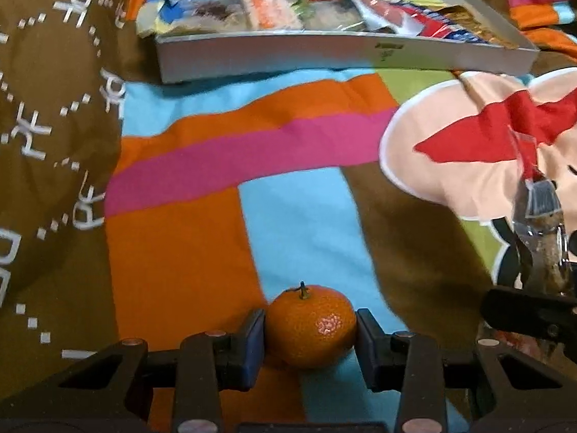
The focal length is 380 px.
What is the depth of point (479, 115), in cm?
29.3
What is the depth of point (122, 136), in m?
0.23
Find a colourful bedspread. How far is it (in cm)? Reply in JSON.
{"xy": [306, 211], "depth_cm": 21.3}
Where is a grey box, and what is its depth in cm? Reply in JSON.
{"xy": [347, 50], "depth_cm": 26.3}
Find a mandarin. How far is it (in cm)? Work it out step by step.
Pixel: (311, 326)
Edge pixels: (311, 285), (311, 370)
Apparent size = 370 - 285 = 85 px
True size ~ 3.2 cm
Depth = focal length * true size / apparent size = 380 * 3.2 / 85 = 14.3 cm
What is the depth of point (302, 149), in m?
0.23
